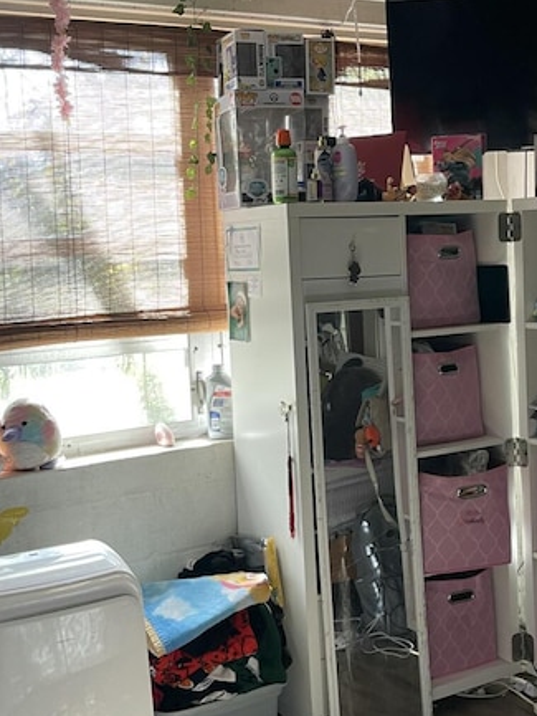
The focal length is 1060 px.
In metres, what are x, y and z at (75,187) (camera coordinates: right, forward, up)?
(-0.59, 3.27, 0.52)

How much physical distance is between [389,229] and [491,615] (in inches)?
52.6

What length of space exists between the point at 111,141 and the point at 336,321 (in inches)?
36.4

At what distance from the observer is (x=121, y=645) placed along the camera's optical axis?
2683 millimetres

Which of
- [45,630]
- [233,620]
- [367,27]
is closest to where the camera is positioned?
[45,630]

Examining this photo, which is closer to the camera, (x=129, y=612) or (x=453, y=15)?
(x=129, y=612)

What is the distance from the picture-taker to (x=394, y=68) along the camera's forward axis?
3.58 meters

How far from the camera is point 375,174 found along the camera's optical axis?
3359mm

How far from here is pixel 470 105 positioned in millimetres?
3618

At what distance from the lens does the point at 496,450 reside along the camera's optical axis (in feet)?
11.4

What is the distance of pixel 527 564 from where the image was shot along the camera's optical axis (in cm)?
343

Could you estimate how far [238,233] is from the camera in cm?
325

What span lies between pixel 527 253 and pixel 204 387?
1.14 m

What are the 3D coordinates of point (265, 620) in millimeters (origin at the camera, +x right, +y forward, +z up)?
(-8, 3132, -769)

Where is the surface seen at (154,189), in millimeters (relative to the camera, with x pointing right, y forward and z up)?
(-365, 3412, 543)

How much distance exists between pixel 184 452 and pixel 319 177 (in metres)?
0.96

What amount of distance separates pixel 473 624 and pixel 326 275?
4.16 ft

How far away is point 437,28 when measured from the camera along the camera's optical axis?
3577mm

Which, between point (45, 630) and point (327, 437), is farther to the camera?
point (327, 437)

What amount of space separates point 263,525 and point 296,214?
0.98 m

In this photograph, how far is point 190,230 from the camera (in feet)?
11.4

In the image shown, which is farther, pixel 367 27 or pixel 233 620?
pixel 367 27

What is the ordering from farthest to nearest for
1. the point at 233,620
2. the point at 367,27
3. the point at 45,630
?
the point at 367,27 > the point at 233,620 > the point at 45,630
